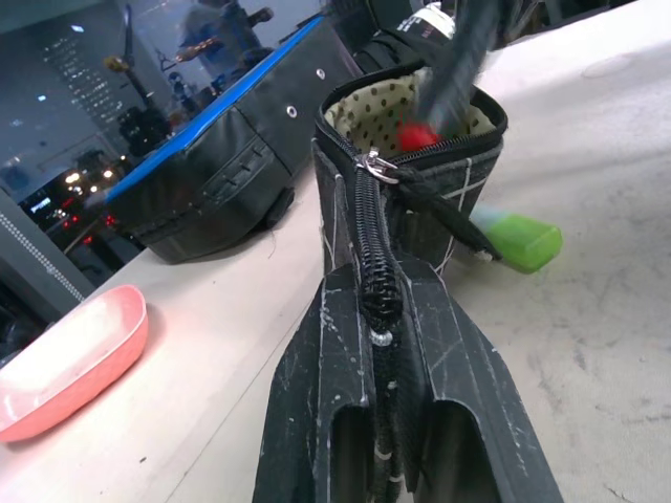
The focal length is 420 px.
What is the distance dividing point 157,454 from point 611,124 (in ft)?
1.209

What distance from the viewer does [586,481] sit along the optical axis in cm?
12.8

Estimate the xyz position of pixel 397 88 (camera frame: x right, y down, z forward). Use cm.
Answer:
(2.8, -7.8, 19.4)

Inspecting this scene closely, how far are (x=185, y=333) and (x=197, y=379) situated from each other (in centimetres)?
7.4

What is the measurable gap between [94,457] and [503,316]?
261 mm

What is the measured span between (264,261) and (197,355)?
111 mm

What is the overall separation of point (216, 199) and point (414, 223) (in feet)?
0.974

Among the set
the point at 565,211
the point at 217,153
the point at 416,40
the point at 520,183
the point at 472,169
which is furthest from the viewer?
the point at 416,40

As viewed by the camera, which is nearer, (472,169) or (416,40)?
(472,169)

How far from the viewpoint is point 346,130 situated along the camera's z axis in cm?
18.9

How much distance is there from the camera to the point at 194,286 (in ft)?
1.348

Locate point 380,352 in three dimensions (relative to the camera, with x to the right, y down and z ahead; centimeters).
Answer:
(0.7, 1.6, 6.7)

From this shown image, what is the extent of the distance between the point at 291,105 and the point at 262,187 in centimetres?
11.3

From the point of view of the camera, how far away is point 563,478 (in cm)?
13.2

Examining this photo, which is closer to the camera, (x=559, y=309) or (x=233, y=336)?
(x=559, y=309)

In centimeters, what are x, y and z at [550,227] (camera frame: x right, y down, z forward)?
(11.2, -1.3, 21.6)

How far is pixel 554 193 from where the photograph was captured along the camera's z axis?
258mm

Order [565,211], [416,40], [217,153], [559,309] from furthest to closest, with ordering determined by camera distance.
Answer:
[416,40], [217,153], [565,211], [559,309]

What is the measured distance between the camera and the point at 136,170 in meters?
0.435

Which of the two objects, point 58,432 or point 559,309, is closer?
point 559,309

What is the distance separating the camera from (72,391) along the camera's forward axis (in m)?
0.289

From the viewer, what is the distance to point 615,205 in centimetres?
22.4

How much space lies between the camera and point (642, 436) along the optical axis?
132 mm
